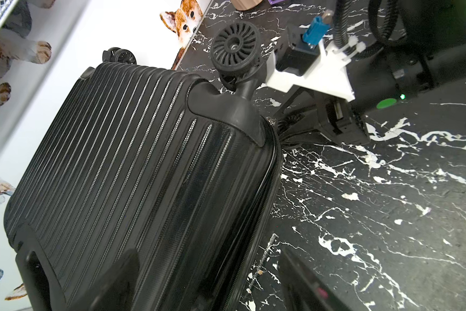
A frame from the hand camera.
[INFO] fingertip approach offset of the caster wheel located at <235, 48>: 0.125 m.
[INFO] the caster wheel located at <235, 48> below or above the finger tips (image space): Above.
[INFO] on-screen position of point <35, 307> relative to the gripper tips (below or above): Below.
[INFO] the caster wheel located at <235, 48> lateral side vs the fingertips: Right.
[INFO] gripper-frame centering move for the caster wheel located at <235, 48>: 0.023 m right / 0.096 m up.
